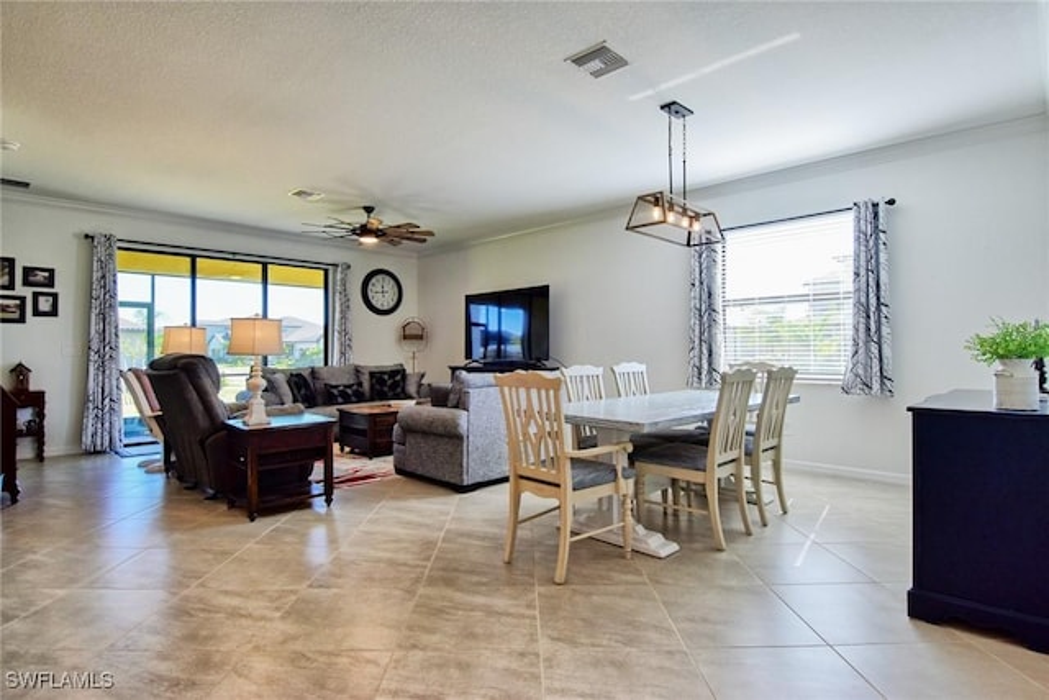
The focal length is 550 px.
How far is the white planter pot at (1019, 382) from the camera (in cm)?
210.4
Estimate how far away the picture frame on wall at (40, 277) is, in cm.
569.5
